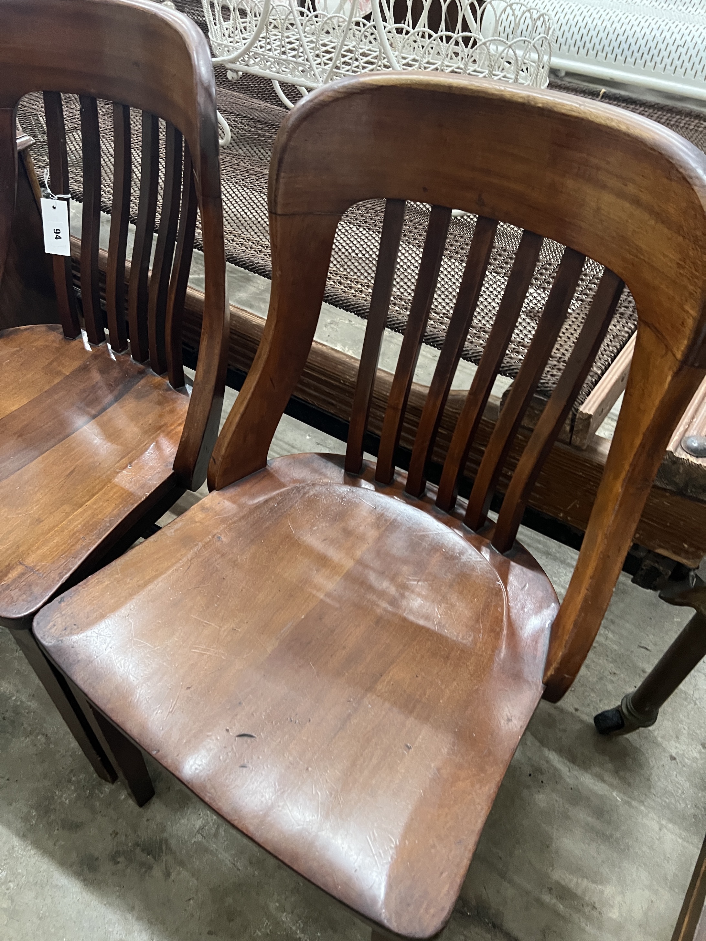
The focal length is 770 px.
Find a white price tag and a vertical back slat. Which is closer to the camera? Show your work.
White price tag: at (56, 227), depth ≈ 97.5 cm
Vertical back slat: at (524, 386), depth ≈ 73.7 cm
Compare the depths: 73.7 < 97.5
Closer: vertical back slat
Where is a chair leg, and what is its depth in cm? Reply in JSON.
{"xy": [65, 704], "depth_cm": 89.9}
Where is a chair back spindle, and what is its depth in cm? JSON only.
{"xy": [412, 340], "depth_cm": 78.6}
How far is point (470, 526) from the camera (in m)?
0.84
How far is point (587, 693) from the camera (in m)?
1.19
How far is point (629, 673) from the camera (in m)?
1.21
